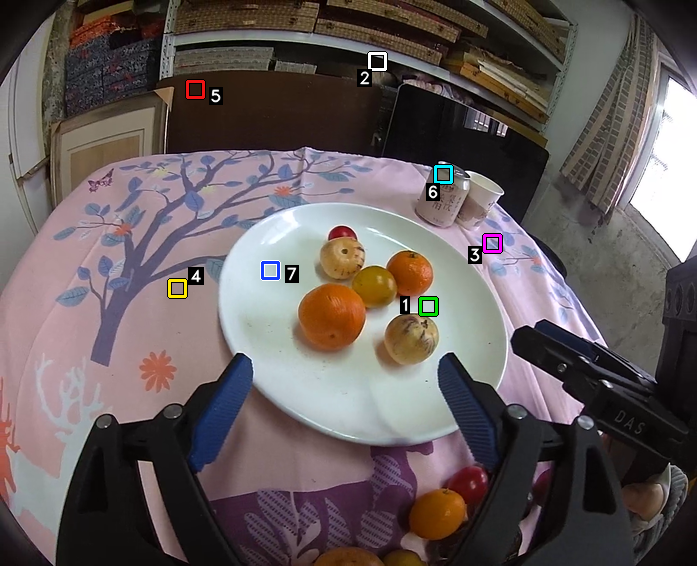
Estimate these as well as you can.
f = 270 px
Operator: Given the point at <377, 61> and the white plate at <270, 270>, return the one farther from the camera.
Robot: The point at <377, 61>.
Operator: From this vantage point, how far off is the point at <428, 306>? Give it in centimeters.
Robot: About 25.8cm.
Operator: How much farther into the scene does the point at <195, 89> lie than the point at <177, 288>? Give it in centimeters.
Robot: About 46.0cm.
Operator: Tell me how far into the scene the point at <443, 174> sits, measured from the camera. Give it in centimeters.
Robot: About 34.1cm.
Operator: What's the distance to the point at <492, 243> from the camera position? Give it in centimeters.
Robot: About 39.5cm.
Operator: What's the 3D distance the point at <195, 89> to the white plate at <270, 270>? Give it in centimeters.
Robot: About 96.7cm.
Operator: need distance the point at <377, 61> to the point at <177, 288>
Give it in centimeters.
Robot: About 118.2cm.
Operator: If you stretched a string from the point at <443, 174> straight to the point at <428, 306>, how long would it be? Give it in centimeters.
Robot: About 20.7cm.
